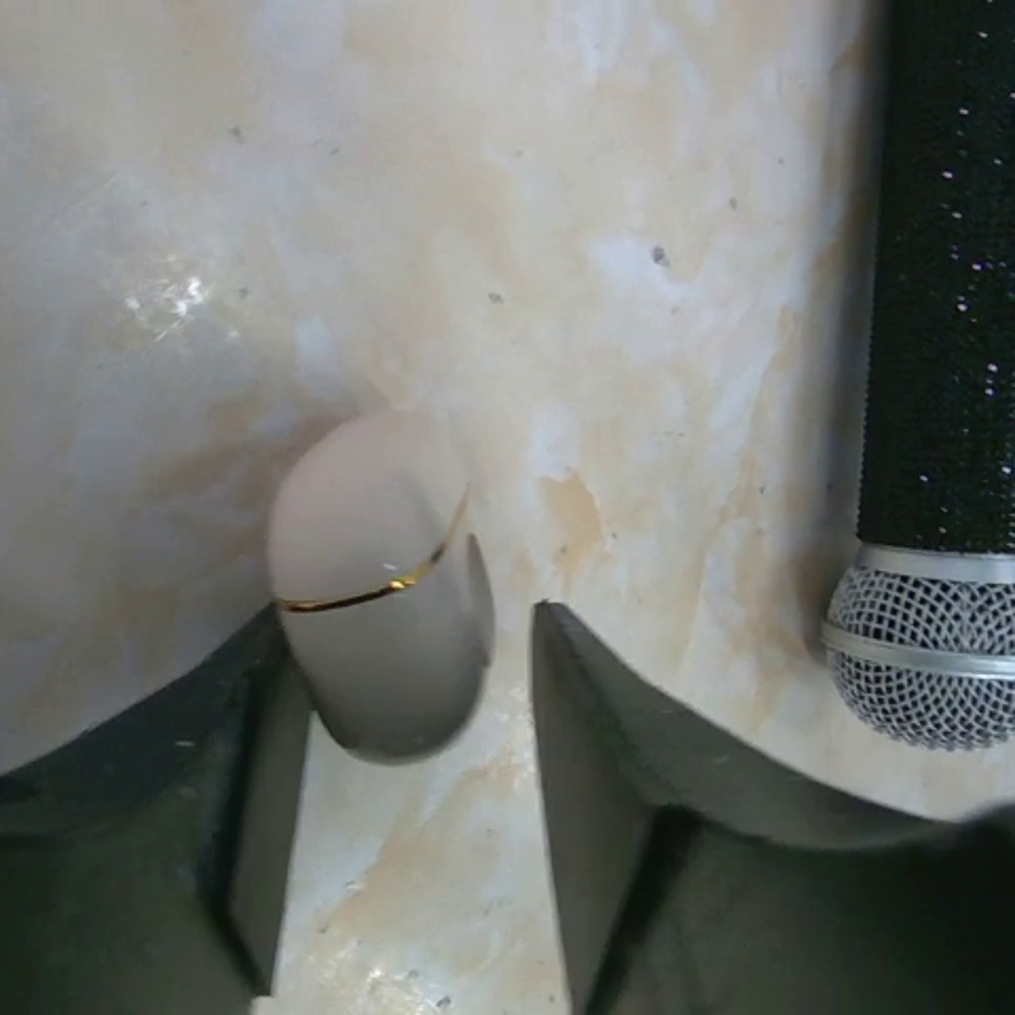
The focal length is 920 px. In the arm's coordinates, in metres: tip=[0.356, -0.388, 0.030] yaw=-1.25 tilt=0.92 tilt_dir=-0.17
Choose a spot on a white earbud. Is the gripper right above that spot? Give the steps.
White earbud: at (381, 586)
Spot straight below the gripper: (412, 626)
Gap right in the picture ≈ -0.017 m
Gap up in the picture ≈ 0.011 m
Picture right, in the arm's axes = (cos(yaw), sin(yaw)) = (cos(-1.25), sin(-1.25)) = (0.315, -0.949)
Picture up, in the arm's axes = (-sin(yaw), cos(yaw)) = (0.949, 0.315)
Move = gap right × picture right + gap up × picture up = -0.017 × (0.315, -0.949) + 0.011 × (0.949, 0.315) = (0.005, 0.020) m
Target = tip + move = (0.356, -0.388) + (0.005, 0.020) = (0.361, -0.368) m
Length of the move = √(0.005² + 0.020²) = 0.021 m
Lined up (within 0.02 m)? 0.021 ≥ 0.02, so no
